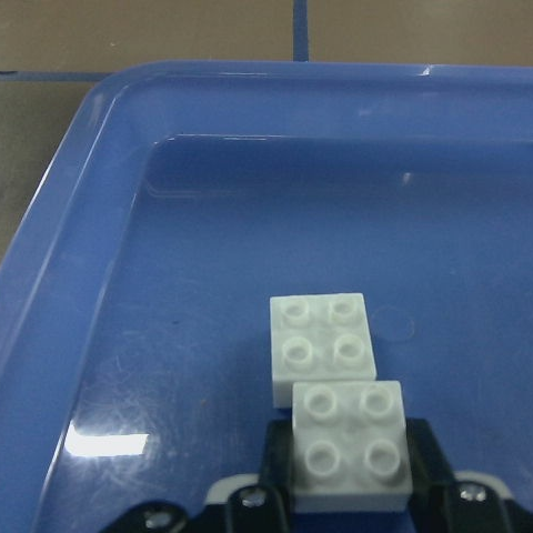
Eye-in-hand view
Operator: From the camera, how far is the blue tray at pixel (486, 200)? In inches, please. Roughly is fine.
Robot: Approximately 9 in.
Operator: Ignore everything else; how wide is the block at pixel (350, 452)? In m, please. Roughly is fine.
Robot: Approximately 0.03 m.
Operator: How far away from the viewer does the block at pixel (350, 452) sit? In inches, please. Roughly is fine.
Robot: Approximately 5 in.
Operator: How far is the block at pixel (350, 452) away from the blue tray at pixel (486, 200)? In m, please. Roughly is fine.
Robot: Approximately 0.15 m.
